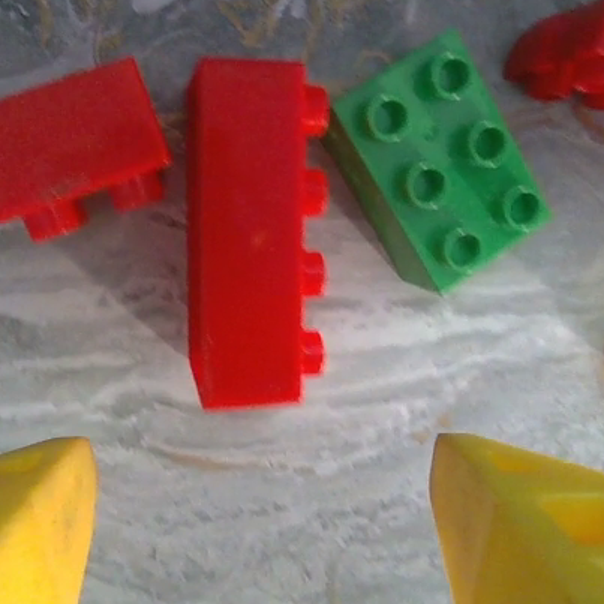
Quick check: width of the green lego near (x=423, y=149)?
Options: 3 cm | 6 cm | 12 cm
3 cm
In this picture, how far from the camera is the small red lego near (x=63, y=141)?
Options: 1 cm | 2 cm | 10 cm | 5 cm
10 cm
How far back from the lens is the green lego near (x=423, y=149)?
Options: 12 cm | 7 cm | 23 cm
12 cm
